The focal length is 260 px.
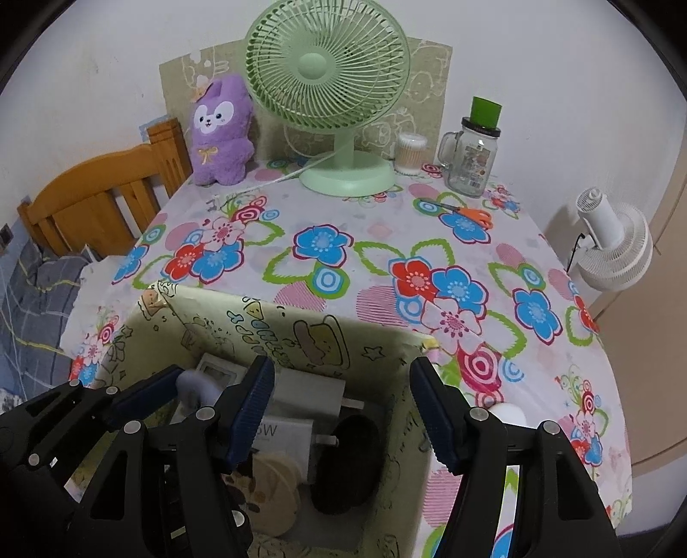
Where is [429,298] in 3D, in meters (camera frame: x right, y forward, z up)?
(0.095, 0.274, -0.004)

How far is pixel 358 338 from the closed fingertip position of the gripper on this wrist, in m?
0.021

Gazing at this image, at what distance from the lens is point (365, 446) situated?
150 mm

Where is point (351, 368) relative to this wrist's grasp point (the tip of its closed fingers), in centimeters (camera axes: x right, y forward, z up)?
(0.5, 3.5, -1.1)

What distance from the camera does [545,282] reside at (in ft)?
0.970

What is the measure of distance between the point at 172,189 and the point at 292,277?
46.3 cm

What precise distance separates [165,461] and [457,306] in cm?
28.1

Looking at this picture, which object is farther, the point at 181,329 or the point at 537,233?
the point at 537,233

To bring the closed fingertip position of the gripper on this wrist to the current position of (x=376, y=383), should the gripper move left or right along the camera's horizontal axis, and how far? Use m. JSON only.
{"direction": "right", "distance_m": 0.023}

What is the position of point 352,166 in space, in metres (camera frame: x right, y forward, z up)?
(0.020, 0.428, 0.224)

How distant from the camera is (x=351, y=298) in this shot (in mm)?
273

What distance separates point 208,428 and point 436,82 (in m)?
0.599

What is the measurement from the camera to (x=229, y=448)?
0.217 feet

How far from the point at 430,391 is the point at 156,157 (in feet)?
2.156

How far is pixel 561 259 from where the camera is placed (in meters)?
0.704

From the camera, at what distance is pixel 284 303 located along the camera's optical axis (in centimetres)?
26.8

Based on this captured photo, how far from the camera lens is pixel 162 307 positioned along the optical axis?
0.160 meters

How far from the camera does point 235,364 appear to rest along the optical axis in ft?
0.640

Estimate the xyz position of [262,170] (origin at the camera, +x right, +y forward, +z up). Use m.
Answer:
(-0.159, 0.475, 0.250)

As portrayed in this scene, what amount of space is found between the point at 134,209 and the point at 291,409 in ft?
2.370

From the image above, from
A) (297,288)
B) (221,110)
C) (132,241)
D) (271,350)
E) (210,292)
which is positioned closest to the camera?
(210,292)

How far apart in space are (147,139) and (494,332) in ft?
2.508

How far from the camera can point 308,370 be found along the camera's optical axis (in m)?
0.180

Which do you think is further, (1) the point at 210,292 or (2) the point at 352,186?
(2) the point at 352,186

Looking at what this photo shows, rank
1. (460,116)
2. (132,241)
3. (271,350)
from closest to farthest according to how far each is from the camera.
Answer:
(271,350) < (460,116) < (132,241)

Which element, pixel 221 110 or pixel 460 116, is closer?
pixel 221 110

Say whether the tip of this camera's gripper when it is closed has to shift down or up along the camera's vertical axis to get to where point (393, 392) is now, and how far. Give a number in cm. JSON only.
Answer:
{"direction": "down", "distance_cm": 3.1}
